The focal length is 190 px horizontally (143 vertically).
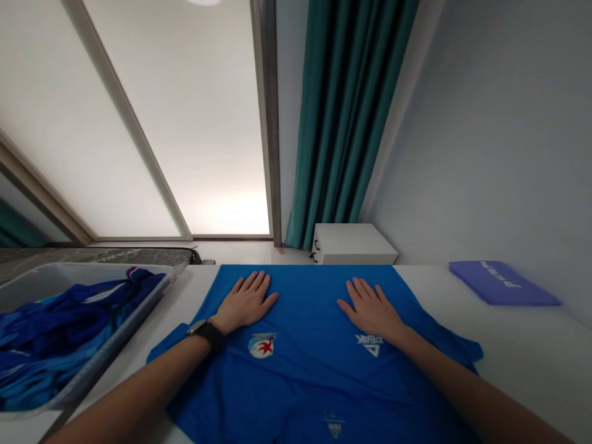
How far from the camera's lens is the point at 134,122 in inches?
44.88

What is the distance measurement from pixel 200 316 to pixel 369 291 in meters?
0.38

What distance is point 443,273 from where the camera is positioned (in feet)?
1.96

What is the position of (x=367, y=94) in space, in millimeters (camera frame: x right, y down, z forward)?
(327, -768, 896)

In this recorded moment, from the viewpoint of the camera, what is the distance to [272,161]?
122.6 cm

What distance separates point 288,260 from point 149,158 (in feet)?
4.57

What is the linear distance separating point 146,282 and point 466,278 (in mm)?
811

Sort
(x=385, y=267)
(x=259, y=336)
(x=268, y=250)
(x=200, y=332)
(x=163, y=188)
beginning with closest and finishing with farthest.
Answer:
(x=200, y=332) < (x=259, y=336) < (x=385, y=267) < (x=163, y=188) < (x=268, y=250)

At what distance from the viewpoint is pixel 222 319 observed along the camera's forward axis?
1.137ft

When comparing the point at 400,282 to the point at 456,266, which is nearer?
the point at 400,282

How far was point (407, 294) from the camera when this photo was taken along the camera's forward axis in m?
0.46

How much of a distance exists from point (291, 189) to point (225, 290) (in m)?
0.99

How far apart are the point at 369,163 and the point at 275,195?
2.213ft

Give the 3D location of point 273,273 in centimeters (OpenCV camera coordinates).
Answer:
(-6.1, 18.8, 52.6)

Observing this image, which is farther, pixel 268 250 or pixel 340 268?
pixel 268 250

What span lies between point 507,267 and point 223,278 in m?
0.80

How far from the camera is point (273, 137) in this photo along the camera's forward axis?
1133 mm

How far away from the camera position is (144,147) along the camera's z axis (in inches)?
48.90

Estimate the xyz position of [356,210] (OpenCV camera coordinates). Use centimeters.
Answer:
(43.3, -11.1, 137.3)

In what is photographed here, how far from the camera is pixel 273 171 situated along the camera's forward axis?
4.169ft

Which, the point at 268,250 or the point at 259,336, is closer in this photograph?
the point at 259,336

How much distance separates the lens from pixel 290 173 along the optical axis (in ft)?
4.02

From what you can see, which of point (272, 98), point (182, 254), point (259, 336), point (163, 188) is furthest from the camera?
point (163, 188)
